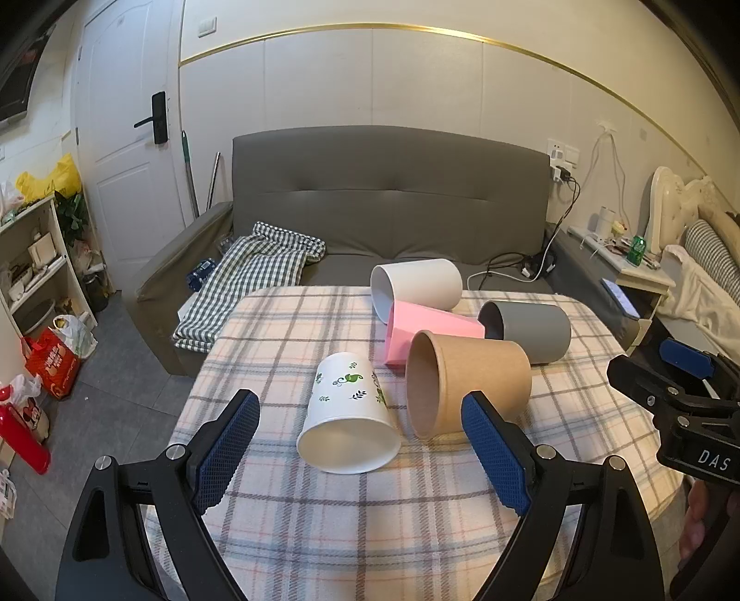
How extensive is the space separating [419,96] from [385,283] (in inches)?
32.93

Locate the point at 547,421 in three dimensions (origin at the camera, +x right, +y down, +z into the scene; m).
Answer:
(0.188, 0.105, 0.225)

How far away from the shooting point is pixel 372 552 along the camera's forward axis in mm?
145

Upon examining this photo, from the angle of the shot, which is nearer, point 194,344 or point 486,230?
point 194,344

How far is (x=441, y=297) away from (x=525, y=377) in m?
0.16

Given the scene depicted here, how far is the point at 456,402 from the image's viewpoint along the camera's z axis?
17.4 centimetres

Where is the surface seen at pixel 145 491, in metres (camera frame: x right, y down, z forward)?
(-0.058, 0.048, 0.050)

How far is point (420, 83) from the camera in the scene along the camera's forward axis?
2.345ft

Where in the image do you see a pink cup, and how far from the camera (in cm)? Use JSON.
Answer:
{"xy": [420, 317], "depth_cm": 25.9}

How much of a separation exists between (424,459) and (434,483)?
2.3cm

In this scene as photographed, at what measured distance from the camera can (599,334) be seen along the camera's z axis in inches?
12.84

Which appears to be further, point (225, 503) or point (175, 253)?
point (175, 253)

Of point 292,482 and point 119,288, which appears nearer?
point 292,482

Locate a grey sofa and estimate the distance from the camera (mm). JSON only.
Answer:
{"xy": [389, 204], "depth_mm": 876}

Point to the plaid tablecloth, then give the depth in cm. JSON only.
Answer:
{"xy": [370, 523], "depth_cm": 16.3}

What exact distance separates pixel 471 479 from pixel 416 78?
1.08m

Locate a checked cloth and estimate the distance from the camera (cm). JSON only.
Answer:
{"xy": [250, 273], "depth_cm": 73.7}

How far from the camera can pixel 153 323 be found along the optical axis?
1.999ft

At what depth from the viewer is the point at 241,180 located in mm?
867

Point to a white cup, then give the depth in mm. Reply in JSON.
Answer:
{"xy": [416, 287], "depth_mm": 315}

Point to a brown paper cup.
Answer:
[471,385]

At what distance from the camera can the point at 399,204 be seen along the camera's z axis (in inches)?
34.42

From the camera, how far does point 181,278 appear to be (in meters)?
0.72
